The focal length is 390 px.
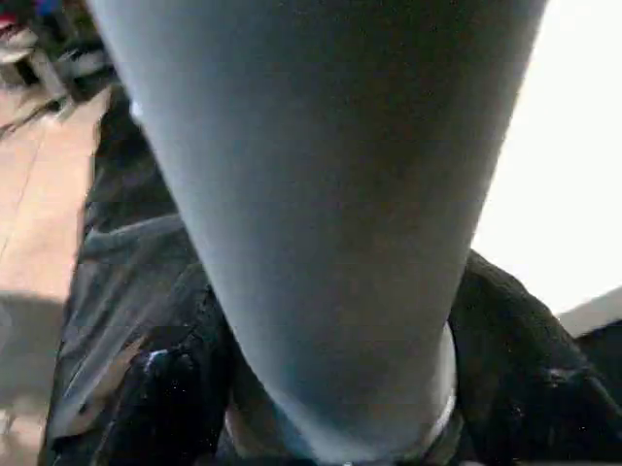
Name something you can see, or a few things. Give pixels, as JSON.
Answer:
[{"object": "leg", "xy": [321, 193]}]

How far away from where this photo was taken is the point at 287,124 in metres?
0.038

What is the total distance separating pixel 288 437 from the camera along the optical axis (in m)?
0.084

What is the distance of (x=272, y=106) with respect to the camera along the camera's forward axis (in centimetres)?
3.7

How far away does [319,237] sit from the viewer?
47 millimetres

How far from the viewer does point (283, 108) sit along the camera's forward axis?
0.123 ft

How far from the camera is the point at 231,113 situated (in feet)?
0.126

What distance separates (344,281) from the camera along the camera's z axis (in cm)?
5.2
